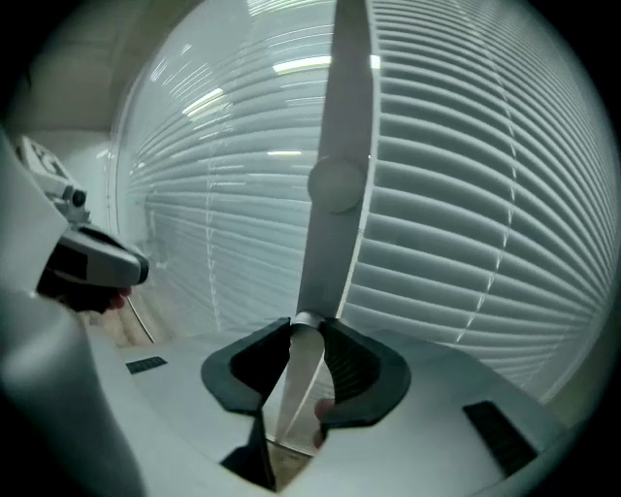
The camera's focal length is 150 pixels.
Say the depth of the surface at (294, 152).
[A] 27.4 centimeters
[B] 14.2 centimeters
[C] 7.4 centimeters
B

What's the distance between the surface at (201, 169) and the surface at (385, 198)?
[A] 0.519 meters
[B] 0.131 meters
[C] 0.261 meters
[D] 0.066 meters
C

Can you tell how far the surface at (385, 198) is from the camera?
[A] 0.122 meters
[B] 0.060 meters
A

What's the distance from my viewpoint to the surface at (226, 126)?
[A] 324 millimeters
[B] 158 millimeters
B

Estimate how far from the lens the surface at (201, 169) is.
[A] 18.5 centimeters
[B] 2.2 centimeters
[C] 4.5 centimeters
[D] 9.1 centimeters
A

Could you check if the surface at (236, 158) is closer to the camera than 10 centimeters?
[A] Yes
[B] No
B

